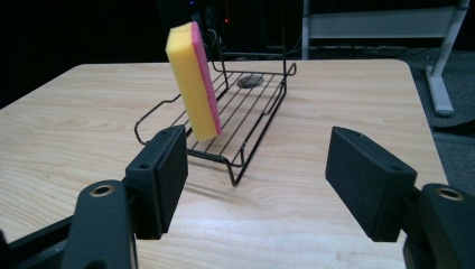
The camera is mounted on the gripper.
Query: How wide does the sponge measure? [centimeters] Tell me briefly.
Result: Best guess: 3.3 cm.
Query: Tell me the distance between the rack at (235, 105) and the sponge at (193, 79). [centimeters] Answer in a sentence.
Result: I'd say 16.2 cm.
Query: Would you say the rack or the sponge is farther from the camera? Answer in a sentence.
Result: I'd go with the rack.
